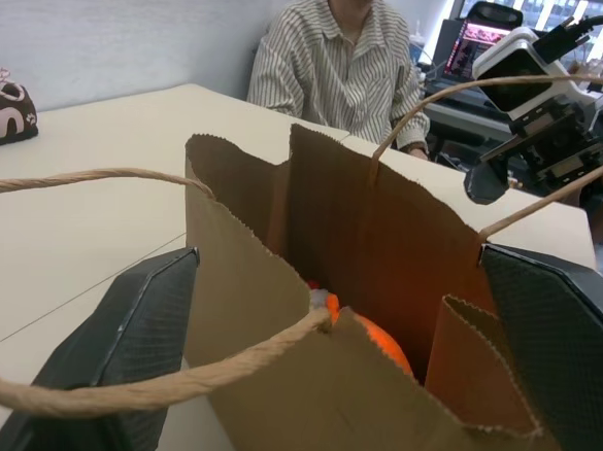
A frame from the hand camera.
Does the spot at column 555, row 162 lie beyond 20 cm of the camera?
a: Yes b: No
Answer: a: Yes
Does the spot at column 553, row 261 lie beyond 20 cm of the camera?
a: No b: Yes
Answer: a: No
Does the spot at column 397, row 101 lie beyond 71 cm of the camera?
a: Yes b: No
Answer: a: Yes
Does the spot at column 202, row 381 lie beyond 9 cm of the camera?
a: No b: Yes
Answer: a: No
